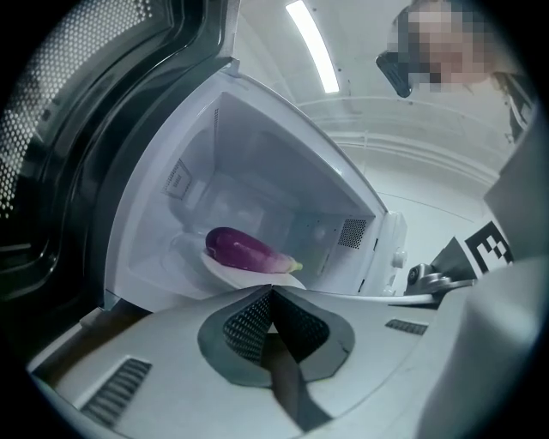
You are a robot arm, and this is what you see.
**Question:** From the camera's point of view, is the spot at pixel (383, 213) or the purple eggplant at (244, 249) farther away?
**Answer:** The spot at pixel (383, 213) is the more distant one.

**Question:** Tell me the distance from the viewpoint to the spot at pixel (365, 270). Use cm.
**Answer:** Approximately 19.0 cm.

**Question:** Give me the direct distance from the white plate at (226, 271) to the purple eggplant at (244, 249). Use cm.
**Answer:** That's roughly 3.1 cm.

**Question:** How much farther off is the spot at pixel (383, 159) than the spot at pixel (223, 103) (cm)?
**Answer:** Roughly 169.6 cm farther from the camera.

**Question:** Checking: how far is the white plate at (226, 271) from my camera right now (cm)?
**Answer:** Looks like 13.1 cm.

**Question:** Tell me how far into the scene the spot at pixel (346, 196) sits, measured from the camera. Use cm.
**Answer:** Depth: 17.9 cm.

**Question:** Along the viewing direction, how far away is the spot at pixel (181, 208) (cm)?
**Answer:** I'd say 23.5 cm.

